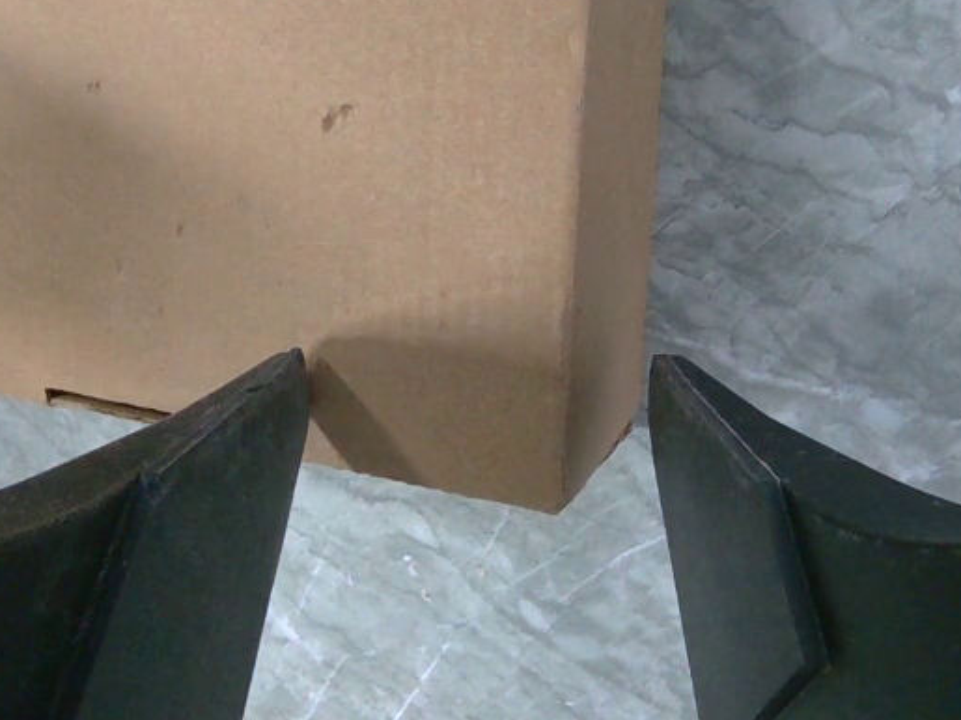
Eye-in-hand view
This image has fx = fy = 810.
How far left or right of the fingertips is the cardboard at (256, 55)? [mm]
The sideways correction needed to align the end effector with the cardboard at (256, 55) is 41 millimetres left.

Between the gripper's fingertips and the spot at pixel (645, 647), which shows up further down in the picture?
In the picture, the spot at pixel (645, 647) appears further down.

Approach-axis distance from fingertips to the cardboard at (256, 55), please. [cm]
Moving straight along its axis, the tool tip reaches the level of the cardboard at (256, 55) after 4.3 centimetres.

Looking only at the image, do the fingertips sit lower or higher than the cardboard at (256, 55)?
In the image, the fingertips appear lower than the cardboard at (256, 55).

